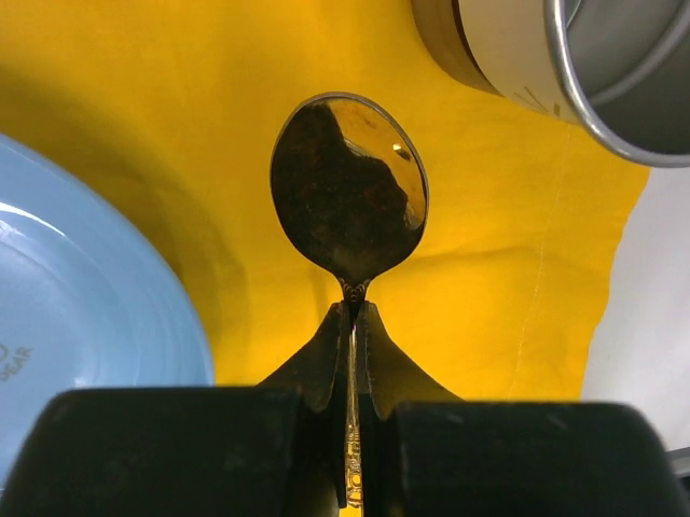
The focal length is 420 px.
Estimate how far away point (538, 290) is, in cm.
20.1
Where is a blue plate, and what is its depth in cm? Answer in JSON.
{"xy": [86, 303], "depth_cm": 15.2}
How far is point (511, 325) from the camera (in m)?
0.209
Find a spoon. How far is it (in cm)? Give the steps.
Pixel: (348, 183)
Opposite edges: (285, 123), (411, 251)
Apparent span = sqrt((411 - 285)^2 + (251 - 123)^2) = 180 px
Real span: about 5.3 cm
Distance from the camera = focal length * real span / apparent span = 420 * 5.3 / 180 = 12.4 cm
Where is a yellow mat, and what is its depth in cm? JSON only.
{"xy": [163, 86], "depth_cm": 12.6}
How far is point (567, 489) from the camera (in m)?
0.029
